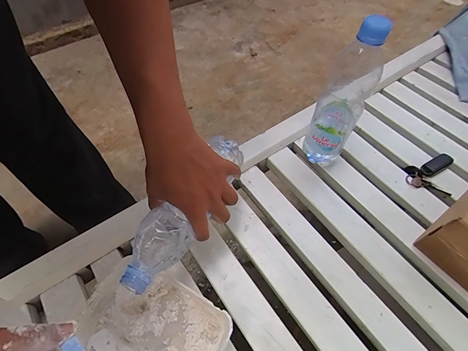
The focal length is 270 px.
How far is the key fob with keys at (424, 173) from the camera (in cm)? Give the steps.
Opposite edges: (402, 168), (447, 168)
Actual size: about 7.9 cm
Size in the image = 447 - 402 = 45 px
Depth = focal length * actual size / size in the image = 270 * 7.9 / 45 = 47.4 cm
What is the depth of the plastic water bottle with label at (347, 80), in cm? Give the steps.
Opposite edges: (384, 16), (311, 162)
Actual size: about 24.4 cm
Size in the image = sqrt((384 - 311)^2 + (162 - 16)^2) = 163 px
Depth = focal length * actual size / size in the image = 270 * 24.4 / 163 = 40.4 cm
